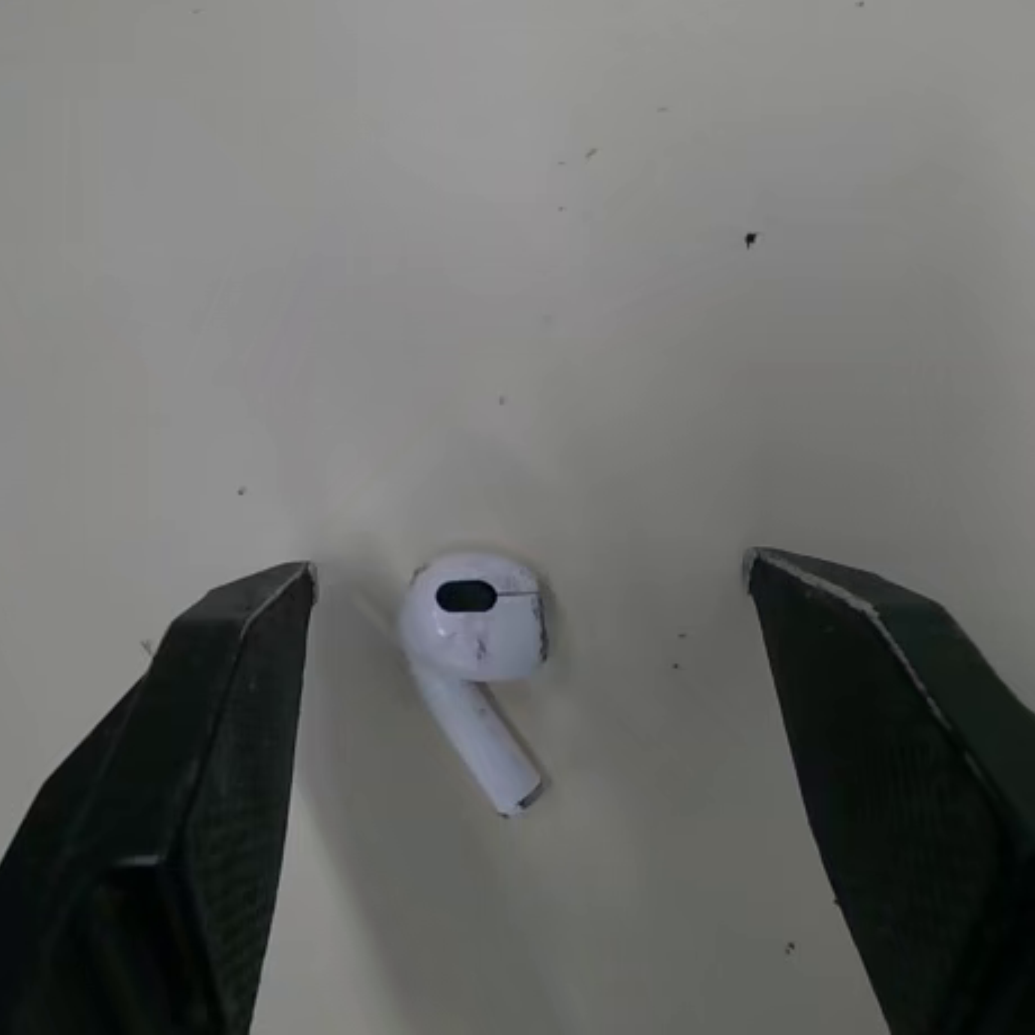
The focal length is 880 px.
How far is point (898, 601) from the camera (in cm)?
8.0
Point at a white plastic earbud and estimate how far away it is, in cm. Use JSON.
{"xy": [471, 619], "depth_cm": 10.3}
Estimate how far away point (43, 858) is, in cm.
6.1
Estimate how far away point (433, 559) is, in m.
0.107
